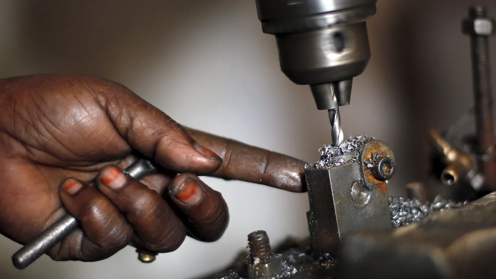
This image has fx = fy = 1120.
How far is it from the metal workpiece at (x=479, y=246) over to the metal block at (x=348, y=193)? Give it in centimeters. Answer in a sentence.
=> In the real scene, the metal workpiece at (x=479, y=246) and the metal block at (x=348, y=193) are separated by 9 cm, point to point.
Please determine whether the metal workpiece at (x=479, y=246) is closer to the camera than the spot at pixel (x=99, y=100). Answer yes or no.
=> yes
Quick sanity check: the metal block at (x=348, y=193) more than 90 cm out from the camera? Answer yes or no.
=> no
How much distance separates the camera from the steel rod in hand at (x=67, y=224)? Give it in centimeters. Answer in a sentence.
=> The steel rod in hand at (x=67, y=224) lies at roughly 52 cm from the camera.
I'm trying to figure out if the spot at pixel (x=166, y=64) or the spot at pixel (x=90, y=193) is closer to the camera. Which? Answer in a sentence.
=> Checking the spot at pixel (x=166, y=64) against the spot at pixel (x=90, y=193), the one with less depth is the spot at pixel (x=90, y=193).
Could you estimate how far the spot at pixel (x=365, y=202) is from the camera? Give it in centimeters. Answer in a sentence.
=> In camera coordinates, the spot at pixel (x=365, y=202) has a depth of 48 cm.
